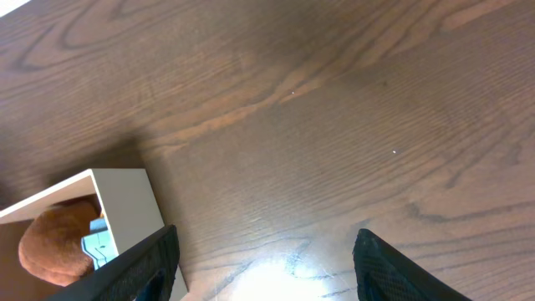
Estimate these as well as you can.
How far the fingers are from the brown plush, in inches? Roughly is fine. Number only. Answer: 14
